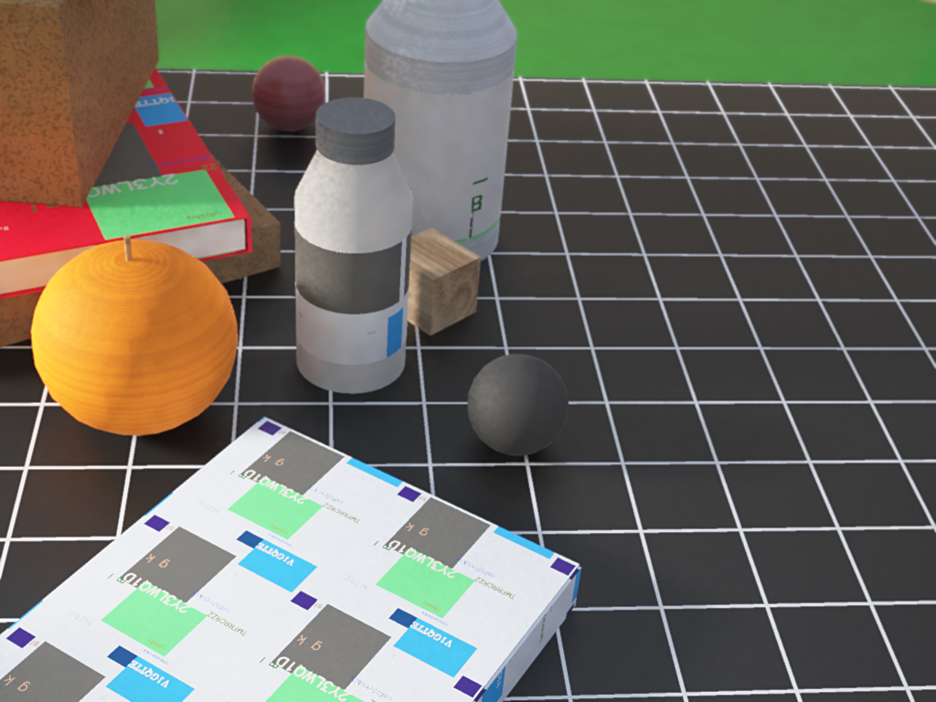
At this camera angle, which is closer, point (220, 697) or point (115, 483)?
point (220, 697)

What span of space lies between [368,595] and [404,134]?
0.772ft

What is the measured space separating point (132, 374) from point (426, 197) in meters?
0.181

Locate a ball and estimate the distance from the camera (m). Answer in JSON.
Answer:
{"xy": [288, 93], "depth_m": 0.724}

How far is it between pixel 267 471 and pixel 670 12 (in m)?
2.490

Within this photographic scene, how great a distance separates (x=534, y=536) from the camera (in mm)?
512

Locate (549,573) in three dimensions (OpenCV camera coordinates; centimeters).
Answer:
(2.8, 7.6, 46.9)

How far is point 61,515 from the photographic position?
504 mm

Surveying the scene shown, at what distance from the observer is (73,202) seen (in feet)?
1.934

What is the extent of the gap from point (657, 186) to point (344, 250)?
0.831 ft

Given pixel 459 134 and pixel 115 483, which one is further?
pixel 459 134

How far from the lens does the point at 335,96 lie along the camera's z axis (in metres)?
0.789

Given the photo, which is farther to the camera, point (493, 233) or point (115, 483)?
point (493, 233)

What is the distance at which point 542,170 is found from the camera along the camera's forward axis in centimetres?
73.6

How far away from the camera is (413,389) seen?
57.7cm

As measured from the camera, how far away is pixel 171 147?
2.096ft

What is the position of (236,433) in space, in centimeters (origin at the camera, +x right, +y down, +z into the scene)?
(-9.2, 3.3, 54.7)

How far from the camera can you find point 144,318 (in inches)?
19.63
